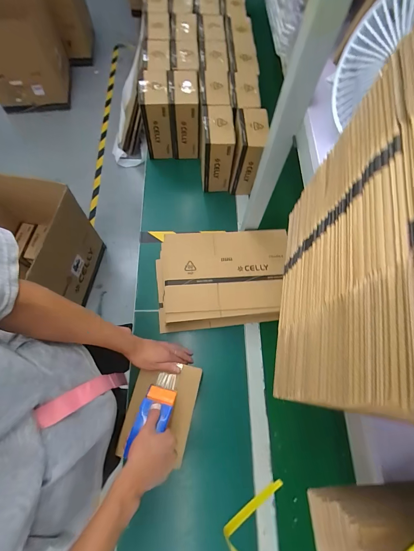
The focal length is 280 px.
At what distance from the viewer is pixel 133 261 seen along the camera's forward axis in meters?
1.689

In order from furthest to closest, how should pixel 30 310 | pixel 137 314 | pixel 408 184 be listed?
pixel 137 314
pixel 30 310
pixel 408 184

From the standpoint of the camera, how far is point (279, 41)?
1.575 feet

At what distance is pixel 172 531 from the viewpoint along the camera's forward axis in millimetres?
629

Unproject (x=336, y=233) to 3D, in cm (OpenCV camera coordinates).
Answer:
(9.8, -3.2, 21.2)

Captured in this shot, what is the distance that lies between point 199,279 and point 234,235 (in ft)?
0.547

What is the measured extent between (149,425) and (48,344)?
0.766 feet

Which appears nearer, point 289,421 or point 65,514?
point 65,514

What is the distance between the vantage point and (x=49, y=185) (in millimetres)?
1252

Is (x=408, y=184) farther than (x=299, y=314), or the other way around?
(x=299, y=314)

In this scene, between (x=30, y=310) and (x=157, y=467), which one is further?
(x=157, y=467)

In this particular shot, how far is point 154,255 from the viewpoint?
83.4cm

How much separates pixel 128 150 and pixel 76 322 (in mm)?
2028

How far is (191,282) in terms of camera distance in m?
0.713

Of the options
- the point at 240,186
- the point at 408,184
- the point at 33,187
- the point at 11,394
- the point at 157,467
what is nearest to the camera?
the point at 408,184

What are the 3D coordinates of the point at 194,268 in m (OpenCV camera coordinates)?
(-0.033, -0.018, 0.724)

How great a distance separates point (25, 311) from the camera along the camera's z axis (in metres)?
0.401

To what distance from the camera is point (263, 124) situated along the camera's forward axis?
78.7cm

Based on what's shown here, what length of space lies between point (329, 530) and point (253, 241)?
62.7 centimetres

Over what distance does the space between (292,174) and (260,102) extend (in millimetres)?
406

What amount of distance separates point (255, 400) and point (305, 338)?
56.3cm

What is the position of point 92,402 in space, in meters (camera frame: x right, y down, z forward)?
(-0.192, 0.214, 0.470)

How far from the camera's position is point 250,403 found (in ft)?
2.372
